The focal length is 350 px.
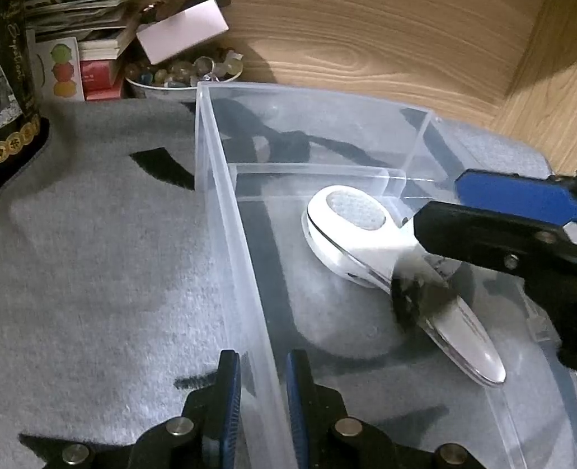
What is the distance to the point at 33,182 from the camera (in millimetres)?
175

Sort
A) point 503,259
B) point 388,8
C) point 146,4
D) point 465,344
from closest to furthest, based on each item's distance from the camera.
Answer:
point 503,259 < point 465,344 < point 146,4 < point 388,8

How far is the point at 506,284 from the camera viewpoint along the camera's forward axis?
225 mm

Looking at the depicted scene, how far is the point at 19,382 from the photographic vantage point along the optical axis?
111 millimetres

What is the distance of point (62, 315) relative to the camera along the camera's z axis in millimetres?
141

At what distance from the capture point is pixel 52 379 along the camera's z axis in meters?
0.12

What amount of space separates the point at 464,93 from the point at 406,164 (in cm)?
28.9

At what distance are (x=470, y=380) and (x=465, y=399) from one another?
0.01m

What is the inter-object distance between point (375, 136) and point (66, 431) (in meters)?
0.24

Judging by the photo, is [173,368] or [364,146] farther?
[364,146]

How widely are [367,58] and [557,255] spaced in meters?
0.37

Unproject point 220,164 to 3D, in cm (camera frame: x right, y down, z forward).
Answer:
(-2.5, -2.7, 12.6)

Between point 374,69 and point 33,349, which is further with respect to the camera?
point 374,69

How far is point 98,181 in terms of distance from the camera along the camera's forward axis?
0.671 feet

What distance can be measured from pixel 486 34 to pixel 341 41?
216 millimetres

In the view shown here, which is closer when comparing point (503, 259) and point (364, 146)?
point (503, 259)

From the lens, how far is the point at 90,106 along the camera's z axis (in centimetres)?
21.9

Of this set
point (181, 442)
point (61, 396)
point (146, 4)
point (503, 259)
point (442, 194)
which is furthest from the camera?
point (146, 4)

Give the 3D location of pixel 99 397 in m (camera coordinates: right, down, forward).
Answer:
(-0.081, 0.069, 0.119)

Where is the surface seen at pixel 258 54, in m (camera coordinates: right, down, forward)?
(-0.029, -0.197, 0.338)

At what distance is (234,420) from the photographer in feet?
0.26

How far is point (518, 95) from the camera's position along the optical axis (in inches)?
15.85

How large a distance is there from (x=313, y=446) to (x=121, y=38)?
27.7 cm
